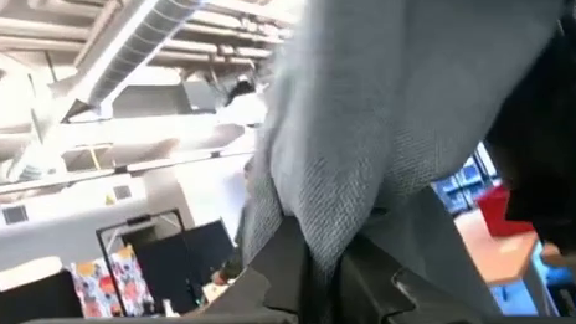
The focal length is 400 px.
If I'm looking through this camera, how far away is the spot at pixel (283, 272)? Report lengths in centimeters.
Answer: Roughly 7.2 cm from the viewpoint.
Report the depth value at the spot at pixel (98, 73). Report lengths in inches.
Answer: The spot at pixel (98, 73) sits about 106.7 in away.
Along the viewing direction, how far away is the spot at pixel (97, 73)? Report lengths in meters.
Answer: It's about 2.713 m away.
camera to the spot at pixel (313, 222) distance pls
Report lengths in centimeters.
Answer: 8.6 cm, roughly.
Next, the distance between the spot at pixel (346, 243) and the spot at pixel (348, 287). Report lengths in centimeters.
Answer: Estimated: 1.2 cm.
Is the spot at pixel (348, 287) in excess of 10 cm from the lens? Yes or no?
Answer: no
